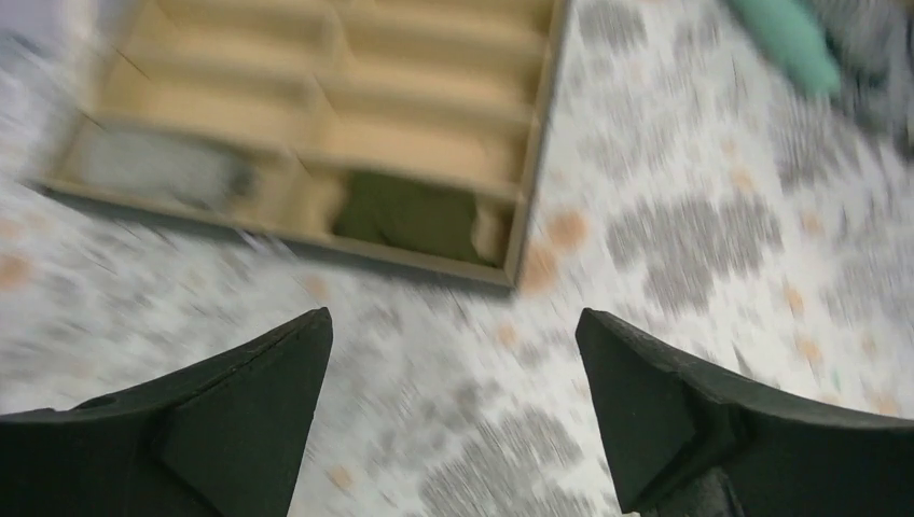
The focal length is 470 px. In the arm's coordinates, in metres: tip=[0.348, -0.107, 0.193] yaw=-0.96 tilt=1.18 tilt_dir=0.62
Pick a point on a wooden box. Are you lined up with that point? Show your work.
Wooden box: at (323, 119)
Spot straight below the gripper: (463, 369)
Error right in the picture ≈ -0.106 m
Error up in the picture ≈ 0.187 m
Picture right, in the arm's axes = (cos(yaw), sin(yaw)) = (cos(-0.96), sin(-0.96)) = (0.574, -0.819)
Picture up, in the arm's axes = (-sin(yaw), cos(yaw)) = (0.819, 0.574)
Move = error right * picture right + error up * picture up = -0.106 * (0.574, -0.819) + 0.187 * (0.819, 0.574) = (0.092, 0.194) m
Goal = tip + move = (0.348, -0.107) + (0.092, 0.194) = (0.440, 0.087) m
Length of the move = sqrt(0.092^2 + 0.194^2) = 0.215 m
Lined up (within 0.02 m)? 0.215 >= 0.02, so no
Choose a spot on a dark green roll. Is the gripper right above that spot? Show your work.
Dark green roll: at (404, 215)
Spot straight below the gripper: (463, 369)
Error right in the picture ≈ -0.035 m
Error up in the picture ≈ 0.090 m
Picture right, in the arm's axes = (cos(yaw), sin(yaw)) = (cos(-0.96), sin(-0.96)) = (0.574, -0.819)
Picture up, in the arm's axes = (-sin(yaw), cos(yaw)) = (0.819, 0.574)
Move = error right * picture right + error up * picture up = -0.035 * (0.574, -0.819) + 0.090 * (0.819, 0.574) = (0.054, 0.080) m
Goal = tip + move = (0.348, -0.107) + (0.054, 0.080) = (0.402, -0.027) m
Length of the move = sqrt(0.054^2 + 0.080^2) = 0.097 m
Lined up (within 0.02 m)? 0.097 >= 0.02, so no
